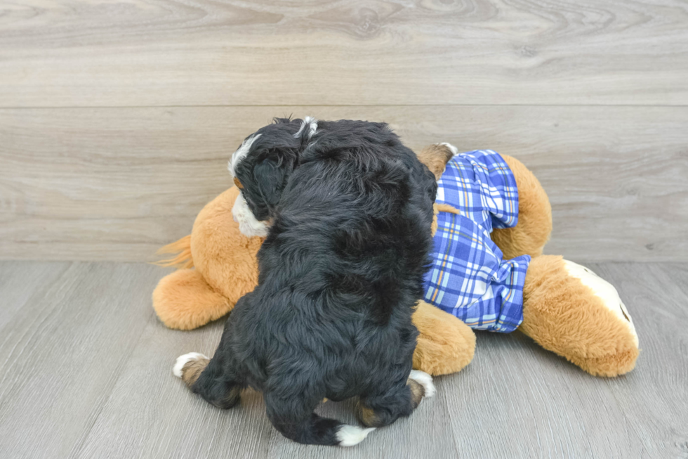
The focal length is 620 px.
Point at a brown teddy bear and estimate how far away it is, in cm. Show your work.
Pixel: (441, 337)
Edge pixels: (163, 249), (613, 288)
Apparent size = √((613 - 163)² + (288 - 249)²) = 452 px
True size ≈ 48.7 cm
Depth = focal length · true size / apparent size = 620 · 48.7 / 452 = 66.8 cm
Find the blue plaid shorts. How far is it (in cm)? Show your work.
Pixel: (472, 247)
Edge pixels: (474, 151), (479, 328)
Apparent size = √((479 - 474)² + (328 - 151)²) = 177 px
True size ≈ 19.0 cm
Depth = focal length · true size / apparent size = 620 · 19.0 / 177 = 66.6 cm
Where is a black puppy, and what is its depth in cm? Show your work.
Pixel: (326, 278)
Edge pixels: (306, 441), (345, 121)
Apparent size = √((345 - 306)² + (441 - 121)²) = 322 px
True size ≈ 27.7 cm
Depth = focal length · true size / apparent size = 620 · 27.7 / 322 = 53.3 cm
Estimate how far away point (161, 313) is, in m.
0.72
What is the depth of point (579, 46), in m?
0.72
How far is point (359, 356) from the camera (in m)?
0.52
